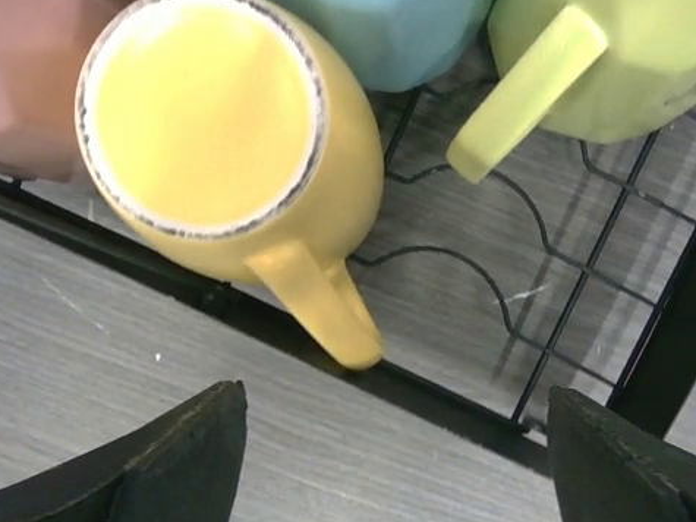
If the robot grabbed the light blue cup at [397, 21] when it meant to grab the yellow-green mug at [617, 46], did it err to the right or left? Left.
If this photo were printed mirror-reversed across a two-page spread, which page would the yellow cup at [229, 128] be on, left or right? Right.
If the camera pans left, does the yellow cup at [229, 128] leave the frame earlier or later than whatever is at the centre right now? Later.
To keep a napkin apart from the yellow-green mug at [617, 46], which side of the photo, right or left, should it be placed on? Left.
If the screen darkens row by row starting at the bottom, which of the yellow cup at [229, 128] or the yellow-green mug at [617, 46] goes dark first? The yellow cup.
